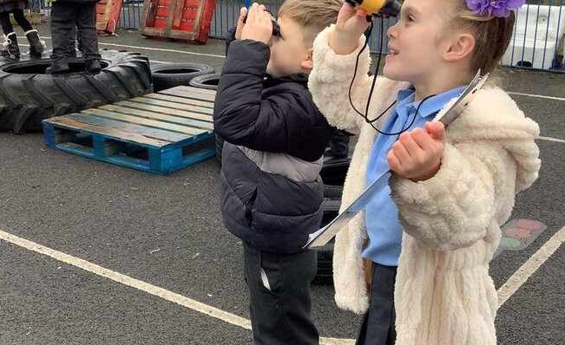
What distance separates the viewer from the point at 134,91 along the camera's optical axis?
7417 mm

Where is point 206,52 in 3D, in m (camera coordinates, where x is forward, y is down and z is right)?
(12.28, -2.21, -1.40)

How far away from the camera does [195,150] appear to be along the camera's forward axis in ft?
22.0

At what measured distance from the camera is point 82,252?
426 cm

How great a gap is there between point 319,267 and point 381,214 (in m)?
1.96

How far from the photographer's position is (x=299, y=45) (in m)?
2.34

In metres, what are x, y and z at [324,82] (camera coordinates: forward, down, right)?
(2.06, -0.28, 0.13)

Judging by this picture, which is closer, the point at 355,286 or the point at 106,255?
the point at 355,286

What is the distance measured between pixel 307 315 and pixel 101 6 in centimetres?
1415

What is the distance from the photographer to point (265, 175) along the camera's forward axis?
2.42 metres

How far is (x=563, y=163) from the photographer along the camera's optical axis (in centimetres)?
590

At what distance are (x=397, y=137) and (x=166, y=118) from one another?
4776 millimetres

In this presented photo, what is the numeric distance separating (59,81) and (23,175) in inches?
58.4

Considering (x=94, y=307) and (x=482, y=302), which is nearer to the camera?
(x=482, y=302)

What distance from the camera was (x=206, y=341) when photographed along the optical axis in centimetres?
326

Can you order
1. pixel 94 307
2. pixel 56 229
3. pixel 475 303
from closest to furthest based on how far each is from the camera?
pixel 475 303, pixel 94 307, pixel 56 229

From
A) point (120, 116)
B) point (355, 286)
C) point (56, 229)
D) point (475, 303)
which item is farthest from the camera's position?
point (120, 116)

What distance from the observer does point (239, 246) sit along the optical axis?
435 cm

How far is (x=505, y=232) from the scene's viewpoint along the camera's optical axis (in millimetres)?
4497

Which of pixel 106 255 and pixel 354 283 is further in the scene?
pixel 106 255

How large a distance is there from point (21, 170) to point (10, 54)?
319cm

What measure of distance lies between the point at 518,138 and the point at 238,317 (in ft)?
7.38

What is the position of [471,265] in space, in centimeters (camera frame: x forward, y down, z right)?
(170, 24, 48)
